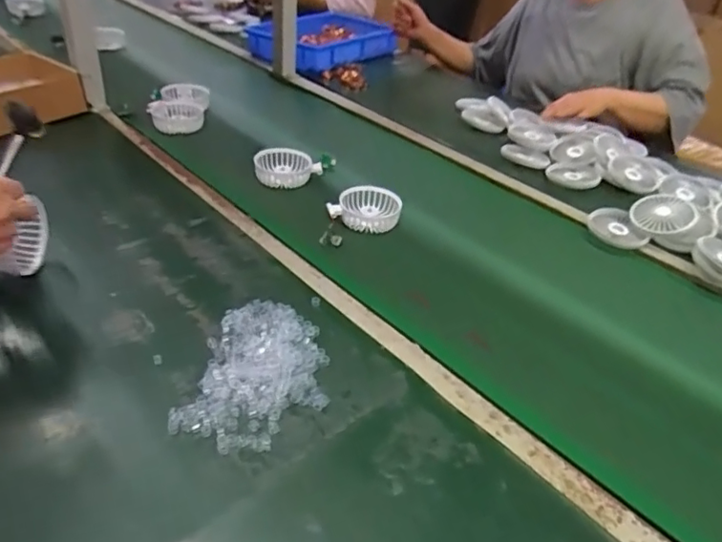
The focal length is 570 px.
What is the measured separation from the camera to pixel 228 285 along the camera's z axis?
679 mm

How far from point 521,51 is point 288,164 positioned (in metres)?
0.78

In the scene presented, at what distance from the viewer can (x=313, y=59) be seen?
1331mm

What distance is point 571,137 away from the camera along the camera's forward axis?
1.06m

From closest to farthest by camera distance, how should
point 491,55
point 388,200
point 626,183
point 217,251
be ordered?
point 217,251 → point 388,200 → point 626,183 → point 491,55

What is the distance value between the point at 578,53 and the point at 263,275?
91.8 cm

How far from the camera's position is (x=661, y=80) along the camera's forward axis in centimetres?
116.8

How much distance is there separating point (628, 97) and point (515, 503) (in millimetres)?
949

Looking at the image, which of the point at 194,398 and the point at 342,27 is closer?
the point at 194,398

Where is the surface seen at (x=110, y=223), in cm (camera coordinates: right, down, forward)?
(-33.9, -6.4, 77.1)

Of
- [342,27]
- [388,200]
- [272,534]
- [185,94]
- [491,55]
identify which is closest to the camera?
[272,534]

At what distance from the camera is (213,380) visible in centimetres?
54.8

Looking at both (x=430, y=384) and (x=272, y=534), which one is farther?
(x=430, y=384)

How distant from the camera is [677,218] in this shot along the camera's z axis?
2.690 ft

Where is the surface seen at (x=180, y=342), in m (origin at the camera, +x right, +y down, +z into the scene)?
(-0.189, 0.075, 0.599)

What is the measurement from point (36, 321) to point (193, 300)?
0.17 meters

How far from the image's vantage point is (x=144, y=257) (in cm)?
71.2

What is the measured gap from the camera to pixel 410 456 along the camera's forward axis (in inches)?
19.90

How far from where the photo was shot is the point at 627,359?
622 millimetres

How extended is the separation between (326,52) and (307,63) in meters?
0.06

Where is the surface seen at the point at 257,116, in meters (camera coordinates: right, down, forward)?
(-0.239, -0.356, 1.315)

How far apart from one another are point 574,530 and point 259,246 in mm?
479

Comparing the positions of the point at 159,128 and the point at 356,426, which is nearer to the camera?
the point at 356,426
